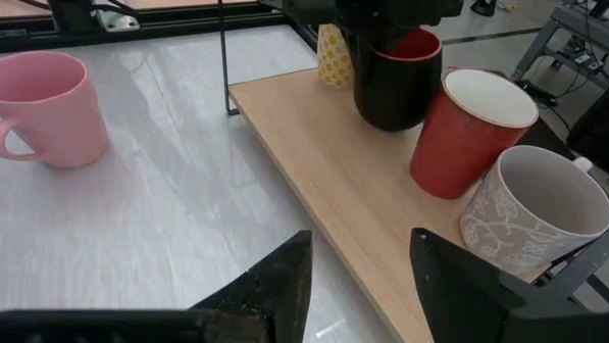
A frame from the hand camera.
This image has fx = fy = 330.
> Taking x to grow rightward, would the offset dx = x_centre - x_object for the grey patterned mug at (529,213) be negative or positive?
negative
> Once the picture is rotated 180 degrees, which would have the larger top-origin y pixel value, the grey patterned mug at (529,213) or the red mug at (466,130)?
the red mug
